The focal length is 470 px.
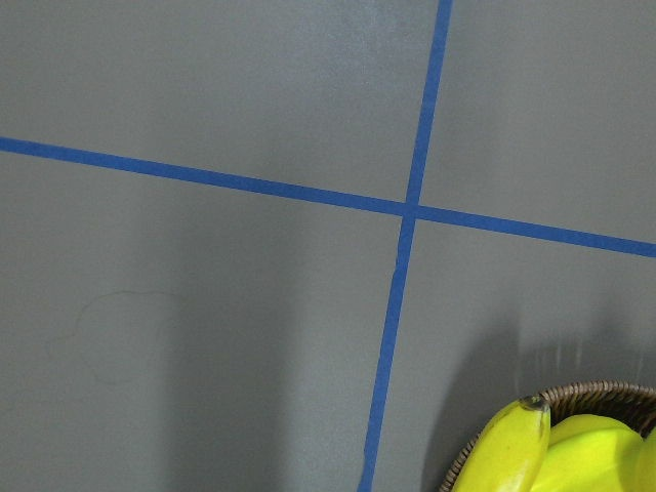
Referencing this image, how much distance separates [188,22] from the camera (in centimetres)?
35.1

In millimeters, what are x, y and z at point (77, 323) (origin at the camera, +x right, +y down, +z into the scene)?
(-186, 59, 350)

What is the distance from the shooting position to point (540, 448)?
0.893 ft

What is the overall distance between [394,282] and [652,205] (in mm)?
198

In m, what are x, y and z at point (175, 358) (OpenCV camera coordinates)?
(-0.113, 0.084, 0.349)

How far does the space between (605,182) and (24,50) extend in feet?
1.453

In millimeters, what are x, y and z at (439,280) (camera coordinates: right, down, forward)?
(81, 26, 348)

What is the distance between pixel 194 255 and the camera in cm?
35.0

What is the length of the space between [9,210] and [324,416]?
0.917 feet

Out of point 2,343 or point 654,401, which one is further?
point 2,343

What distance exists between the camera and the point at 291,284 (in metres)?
0.349

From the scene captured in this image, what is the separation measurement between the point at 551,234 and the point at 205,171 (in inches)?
10.21

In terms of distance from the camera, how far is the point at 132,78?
1.152 ft

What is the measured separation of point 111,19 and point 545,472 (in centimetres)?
43.1

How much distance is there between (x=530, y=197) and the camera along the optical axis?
34.7cm

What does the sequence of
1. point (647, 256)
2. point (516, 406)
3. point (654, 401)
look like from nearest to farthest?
point (516, 406)
point (654, 401)
point (647, 256)

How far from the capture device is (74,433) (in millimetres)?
350

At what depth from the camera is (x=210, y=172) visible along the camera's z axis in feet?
1.149

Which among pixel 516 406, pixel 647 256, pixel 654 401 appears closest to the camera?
pixel 516 406

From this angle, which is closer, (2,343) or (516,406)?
(516,406)

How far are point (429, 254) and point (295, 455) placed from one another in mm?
178

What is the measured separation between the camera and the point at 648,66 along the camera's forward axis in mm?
347
